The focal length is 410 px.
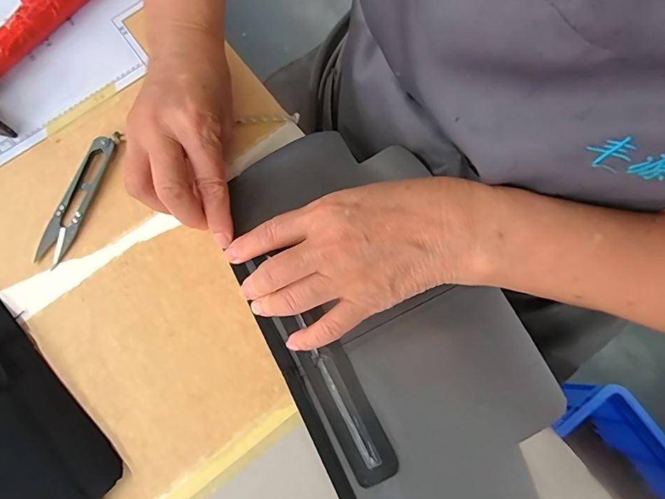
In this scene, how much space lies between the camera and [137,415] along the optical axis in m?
0.269

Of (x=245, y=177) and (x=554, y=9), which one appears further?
(x=245, y=177)

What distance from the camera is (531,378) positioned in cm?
29.7

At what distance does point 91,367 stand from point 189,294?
0.270 ft

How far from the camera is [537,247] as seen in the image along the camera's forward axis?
22.8 cm

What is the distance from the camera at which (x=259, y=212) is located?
307 mm

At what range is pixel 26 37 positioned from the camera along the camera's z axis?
0.303 m

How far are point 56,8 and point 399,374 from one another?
0.387 m

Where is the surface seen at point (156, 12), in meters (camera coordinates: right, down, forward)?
(-0.121, -0.163, 0.273)

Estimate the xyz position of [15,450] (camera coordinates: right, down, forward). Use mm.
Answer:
(-196, 124, 237)

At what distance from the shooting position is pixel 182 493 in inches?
10.26

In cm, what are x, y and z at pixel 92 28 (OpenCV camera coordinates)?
(-20.0, -18.5, 32.6)

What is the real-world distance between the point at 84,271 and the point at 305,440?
0.197 m

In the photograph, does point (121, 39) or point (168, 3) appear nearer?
point (168, 3)

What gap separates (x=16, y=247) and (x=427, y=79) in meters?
0.302

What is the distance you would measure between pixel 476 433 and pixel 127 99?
0.358 m

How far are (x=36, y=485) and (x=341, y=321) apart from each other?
0.700ft

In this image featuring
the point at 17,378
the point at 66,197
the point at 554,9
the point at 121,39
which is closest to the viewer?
the point at 554,9

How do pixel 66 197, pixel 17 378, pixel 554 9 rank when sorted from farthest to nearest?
pixel 66 197 → pixel 17 378 → pixel 554 9

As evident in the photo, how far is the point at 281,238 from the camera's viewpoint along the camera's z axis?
262mm

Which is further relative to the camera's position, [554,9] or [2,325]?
[2,325]

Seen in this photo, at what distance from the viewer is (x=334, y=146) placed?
0.304 m

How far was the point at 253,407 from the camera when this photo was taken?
0.908 ft
